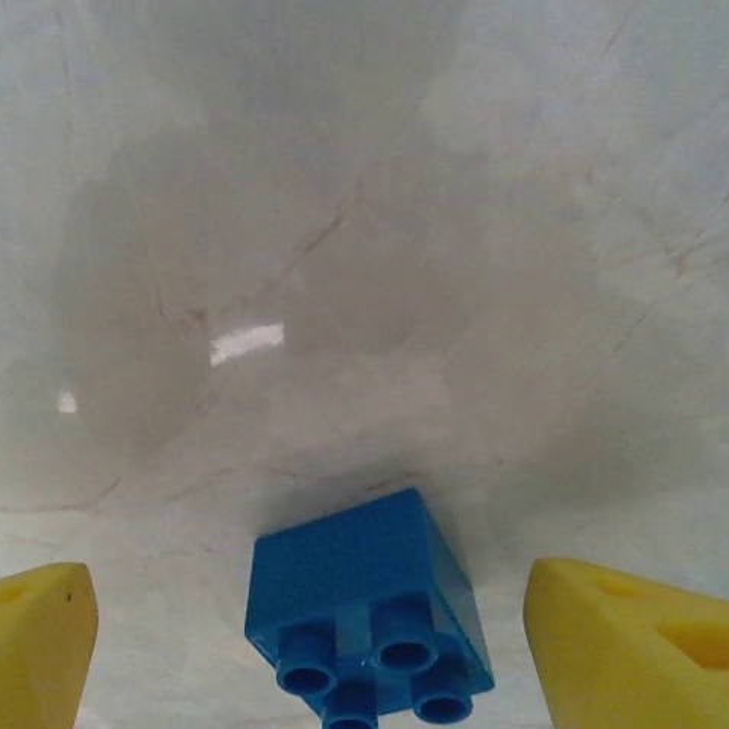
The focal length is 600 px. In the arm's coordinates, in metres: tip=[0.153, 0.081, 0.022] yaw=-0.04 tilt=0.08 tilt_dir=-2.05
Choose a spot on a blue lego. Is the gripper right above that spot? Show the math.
Blue lego: at (363, 621)
Spot straight below the gripper: (307, 591)
Gap right in the image ≈ 0.009 m
Gap up in the image ≈ -0.002 m
Image right, in the arm's axes = (cos(yaw), sin(yaw)) = (cos(-0.04), sin(-0.04)) = (0.999, -0.040)
Image up, in the arm's axes = (-sin(yaw), cos(yaw)) = (0.040, 0.999)
Move = gap right × image right + gap up × image up = 0.009 × (0.999, -0.040) + (-0.002) × (0.040, 0.999) = (0.009, -0.002) m
New position = tip + move = (0.153, 0.081) + (0.009, -0.002) = (0.162, 0.079) m
Length of the move = √(0.009² + (-0.002)²) = 0.009 m
Lined up (within 0.02 m)? 0.009 < 0.02, so yes
